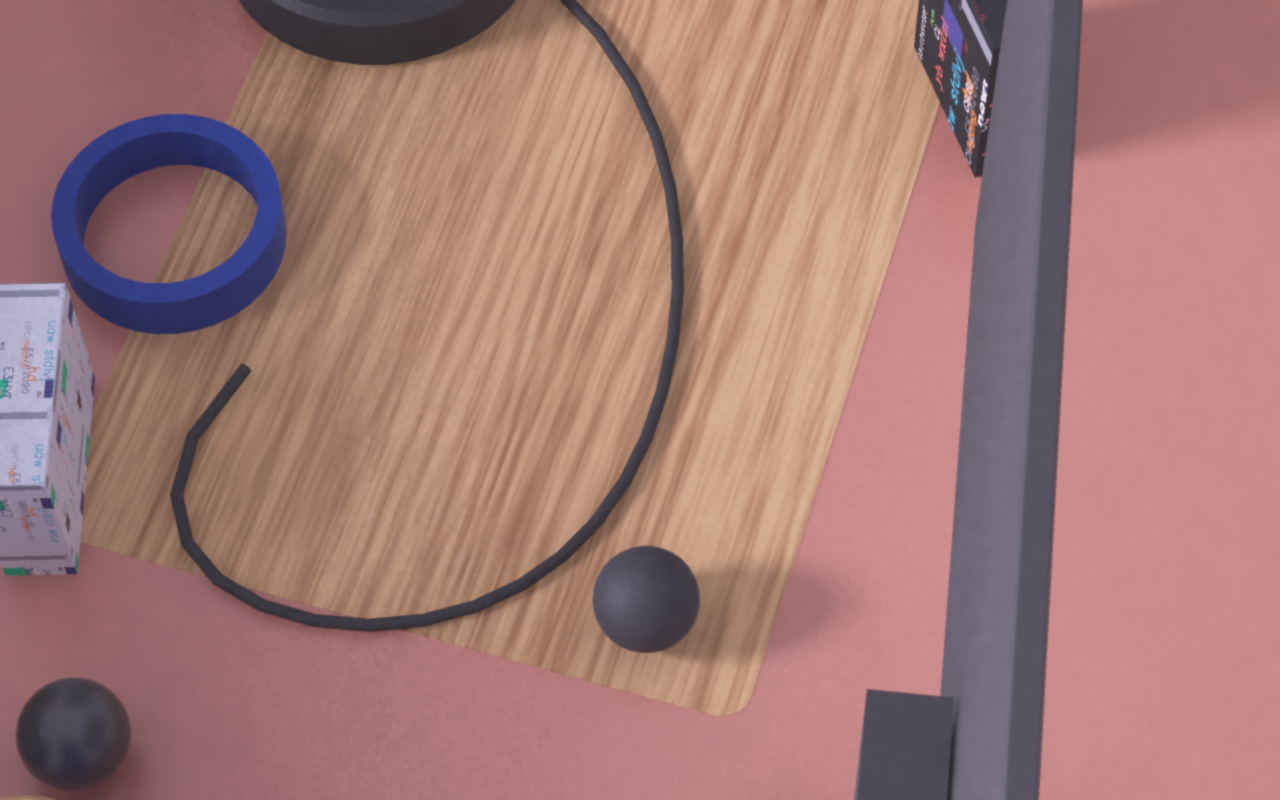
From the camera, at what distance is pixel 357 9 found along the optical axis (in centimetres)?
133.0

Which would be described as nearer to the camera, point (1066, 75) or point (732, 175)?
point (1066, 75)

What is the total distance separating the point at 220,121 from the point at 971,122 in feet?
1.03

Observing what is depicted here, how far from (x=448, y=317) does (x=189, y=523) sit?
5.50 inches

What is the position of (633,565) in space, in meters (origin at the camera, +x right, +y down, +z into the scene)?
(-0.002, 0.063, 1.184)

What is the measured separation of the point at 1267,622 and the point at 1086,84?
0.27 meters

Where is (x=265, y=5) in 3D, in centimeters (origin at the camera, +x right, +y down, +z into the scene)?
(-16.1, -17.0, 134.5)

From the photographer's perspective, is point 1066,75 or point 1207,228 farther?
point 1207,228

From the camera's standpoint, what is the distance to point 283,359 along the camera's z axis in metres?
1.28

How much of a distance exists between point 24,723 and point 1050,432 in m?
0.58

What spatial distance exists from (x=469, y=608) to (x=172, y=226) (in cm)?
22.6

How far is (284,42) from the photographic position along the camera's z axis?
4.459ft

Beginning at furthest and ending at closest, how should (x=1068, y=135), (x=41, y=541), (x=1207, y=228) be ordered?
(x=1207, y=228) > (x=41, y=541) > (x=1068, y=135)

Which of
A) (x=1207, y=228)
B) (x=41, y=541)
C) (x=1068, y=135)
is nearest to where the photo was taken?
(x=1068, y=135)

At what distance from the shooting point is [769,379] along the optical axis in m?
1.27

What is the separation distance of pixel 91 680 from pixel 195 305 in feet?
0.58

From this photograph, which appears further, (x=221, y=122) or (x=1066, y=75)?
(x=221, y=122)

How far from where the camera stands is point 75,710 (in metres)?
1.15

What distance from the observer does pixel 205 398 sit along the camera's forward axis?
127.2 cm

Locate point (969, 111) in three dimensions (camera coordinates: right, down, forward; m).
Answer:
(0.137, -0.120, 1.303)

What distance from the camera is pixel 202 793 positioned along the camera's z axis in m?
1.18

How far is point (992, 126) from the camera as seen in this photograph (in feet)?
3.48

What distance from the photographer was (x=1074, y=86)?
73.6 cm
